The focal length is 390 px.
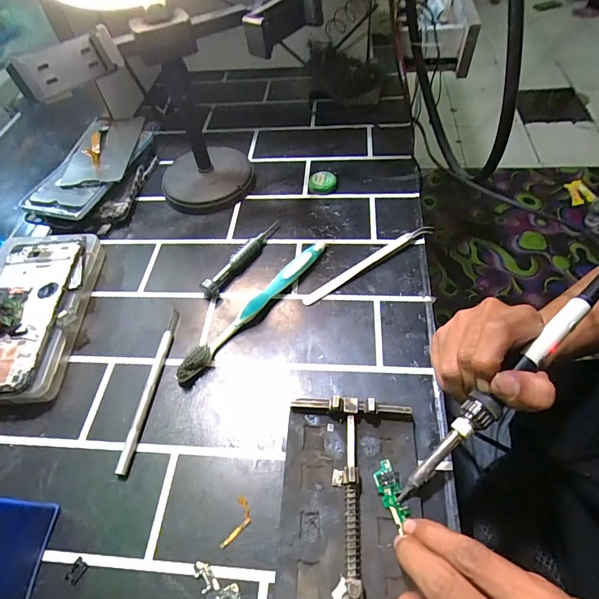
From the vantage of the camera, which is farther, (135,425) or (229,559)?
(135,425)

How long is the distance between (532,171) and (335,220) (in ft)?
5.204

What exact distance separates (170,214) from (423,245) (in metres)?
0.277

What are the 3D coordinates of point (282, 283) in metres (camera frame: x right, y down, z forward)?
(-0.015, -0.014, 0.360)

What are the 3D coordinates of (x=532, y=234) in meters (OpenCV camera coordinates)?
(0.835, -0.234, 1.408)

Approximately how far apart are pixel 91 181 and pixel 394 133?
0.386 meters

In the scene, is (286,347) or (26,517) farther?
(286,347)

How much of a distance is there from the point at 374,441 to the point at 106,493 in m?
0.191

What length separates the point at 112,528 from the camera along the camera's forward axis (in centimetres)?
26.2

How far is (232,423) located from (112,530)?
0.102 metres

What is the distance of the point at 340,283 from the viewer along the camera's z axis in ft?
1.201

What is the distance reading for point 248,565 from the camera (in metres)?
0.243

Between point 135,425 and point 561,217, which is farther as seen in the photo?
point 561,217

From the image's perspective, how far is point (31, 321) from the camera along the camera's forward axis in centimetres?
33.3

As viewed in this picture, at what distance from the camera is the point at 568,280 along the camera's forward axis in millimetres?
1287

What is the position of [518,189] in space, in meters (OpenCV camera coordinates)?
(0.876, -0.440, 1.568)

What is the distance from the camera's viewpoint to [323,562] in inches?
9.24

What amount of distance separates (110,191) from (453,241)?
121.5cm

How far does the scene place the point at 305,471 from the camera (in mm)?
265

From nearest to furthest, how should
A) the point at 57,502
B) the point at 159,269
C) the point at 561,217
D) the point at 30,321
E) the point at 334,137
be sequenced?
1. the point at 57,502
2. the point at 30,321
3. the point at 159,269
4. the point at 334,137
5. the point at 561,217

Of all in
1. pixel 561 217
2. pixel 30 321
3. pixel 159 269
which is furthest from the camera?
pixel 561 217

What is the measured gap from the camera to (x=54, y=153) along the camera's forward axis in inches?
20.07

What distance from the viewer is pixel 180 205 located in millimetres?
439
